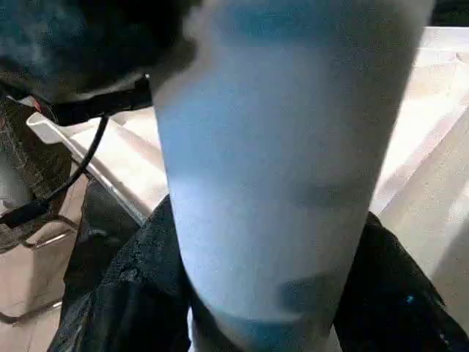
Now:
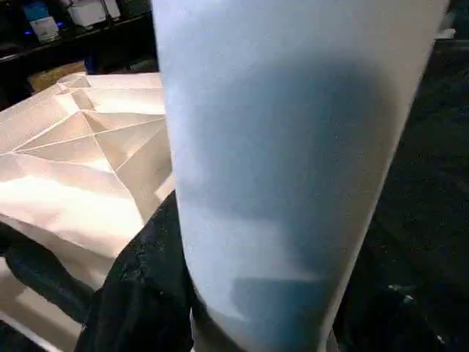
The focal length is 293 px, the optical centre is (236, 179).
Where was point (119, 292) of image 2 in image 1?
on the gripper
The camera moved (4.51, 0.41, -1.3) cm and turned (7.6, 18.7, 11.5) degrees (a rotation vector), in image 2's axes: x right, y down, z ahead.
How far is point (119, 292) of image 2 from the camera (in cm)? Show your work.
Same point in image 1: it moves with the camera, so can't triangulate
Estimated depth ≈ 6.0 cm
